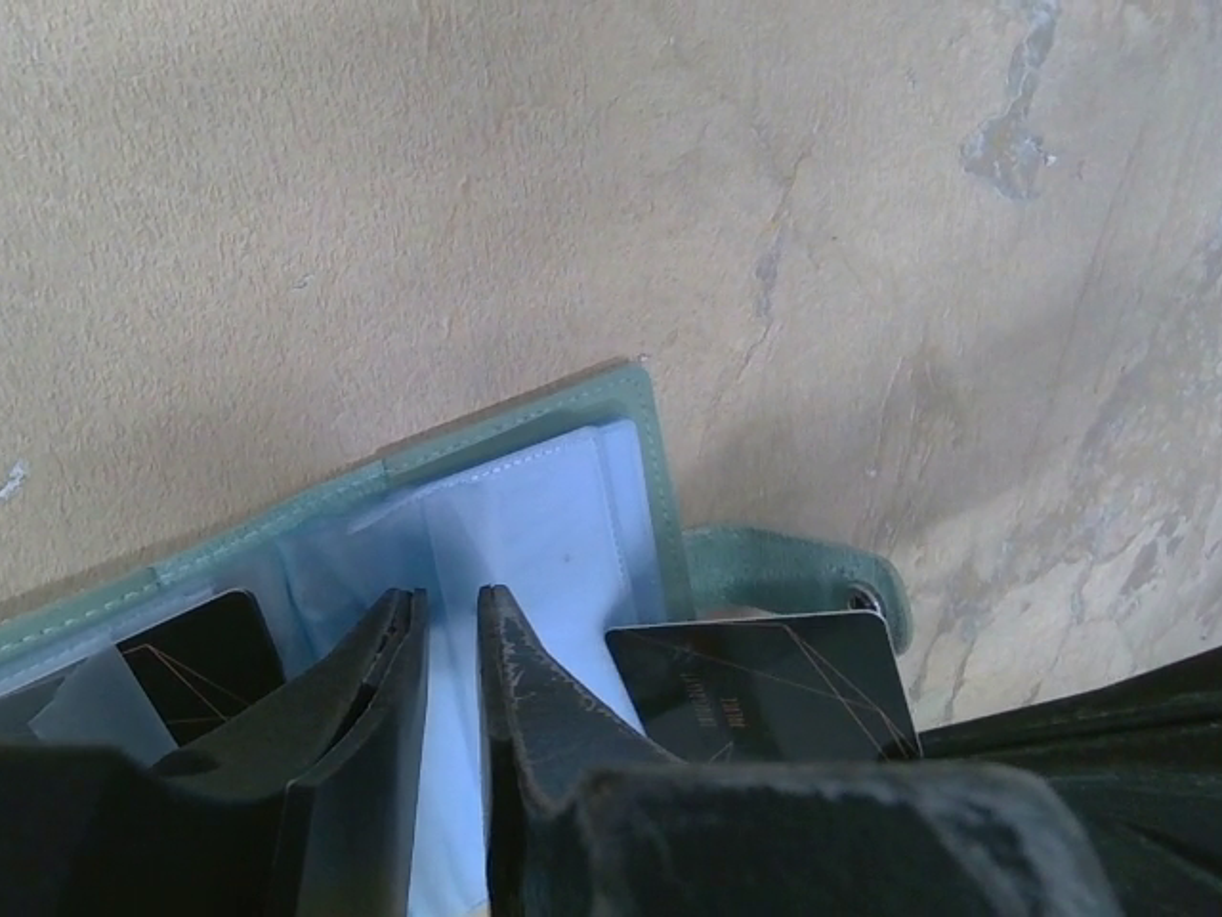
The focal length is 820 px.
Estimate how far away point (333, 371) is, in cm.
14.2
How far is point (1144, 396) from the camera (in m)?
0.258
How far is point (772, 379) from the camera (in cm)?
18.7
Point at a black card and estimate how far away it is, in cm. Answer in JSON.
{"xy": [758, 688], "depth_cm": 16.0}
